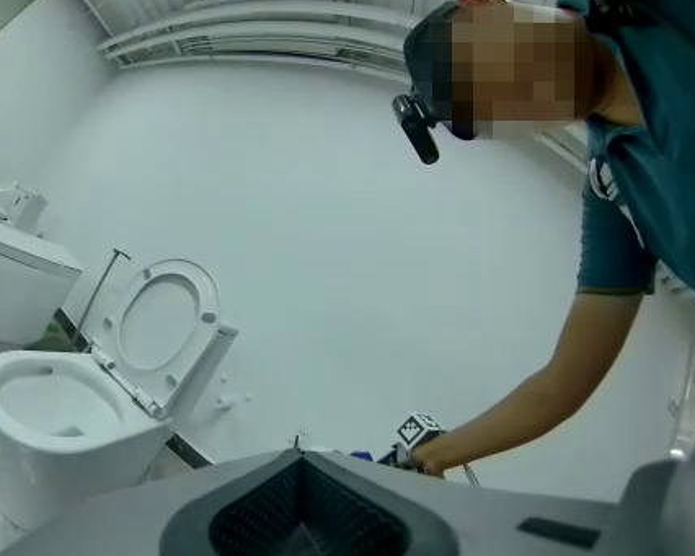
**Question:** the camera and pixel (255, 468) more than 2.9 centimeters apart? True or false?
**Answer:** true

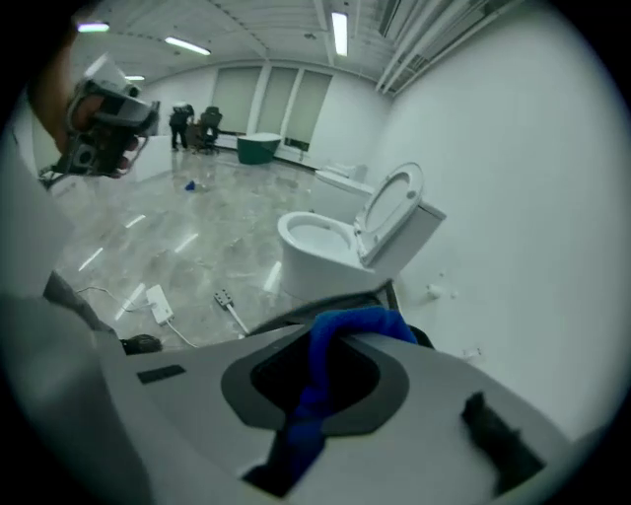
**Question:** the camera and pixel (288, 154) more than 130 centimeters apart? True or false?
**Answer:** true

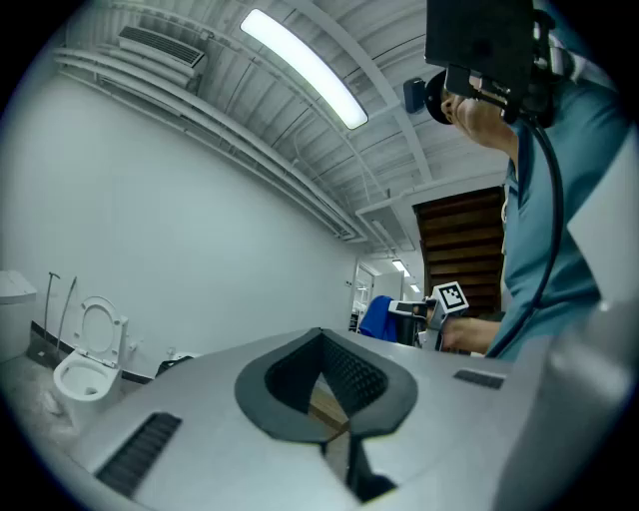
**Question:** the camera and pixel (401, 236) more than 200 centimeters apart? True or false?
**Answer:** true

